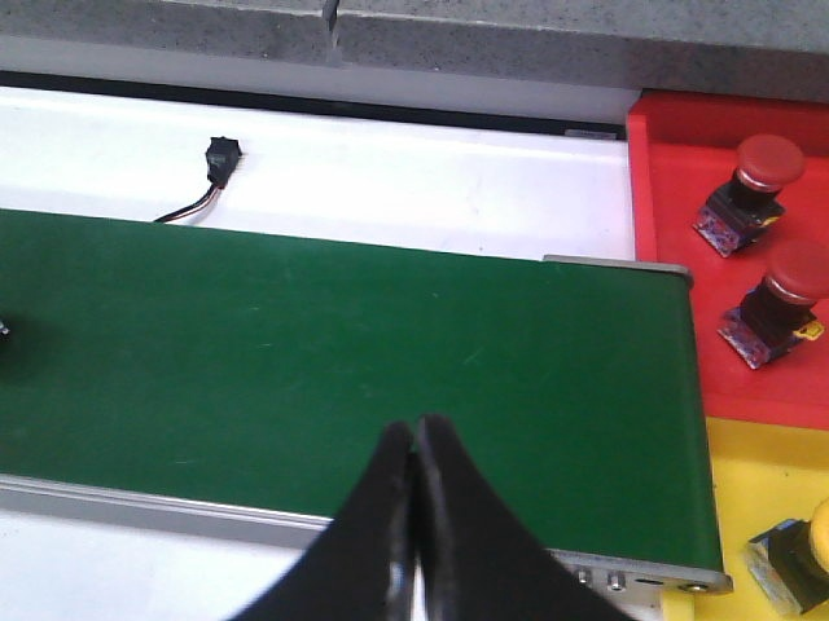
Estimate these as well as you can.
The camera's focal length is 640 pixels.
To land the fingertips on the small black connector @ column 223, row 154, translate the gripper 0.143 m left, 0.003 m up and 0.378 m forward.
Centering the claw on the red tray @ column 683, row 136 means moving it 0.193 m right and 0.015 m up.
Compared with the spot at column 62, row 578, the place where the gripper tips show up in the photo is higher.
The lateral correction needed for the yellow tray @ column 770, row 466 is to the right.
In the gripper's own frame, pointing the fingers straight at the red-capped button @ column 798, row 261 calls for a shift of 0.193 m right and 0.028 m down.
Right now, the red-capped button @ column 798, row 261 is 0.291 m from the gripper tips.
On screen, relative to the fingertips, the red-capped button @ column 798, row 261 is higher.
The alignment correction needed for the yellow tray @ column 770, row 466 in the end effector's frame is 0.189 m right and 0.136 m down.
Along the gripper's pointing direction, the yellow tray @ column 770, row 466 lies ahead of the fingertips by 0.195 m.
